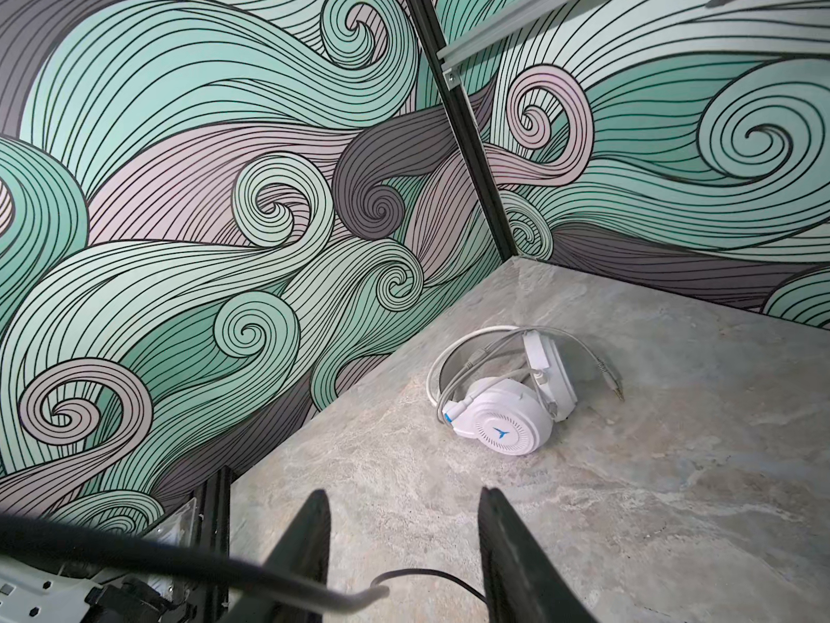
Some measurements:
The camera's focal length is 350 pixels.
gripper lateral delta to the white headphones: 112 millimetres right
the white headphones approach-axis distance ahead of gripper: 225 millimetres
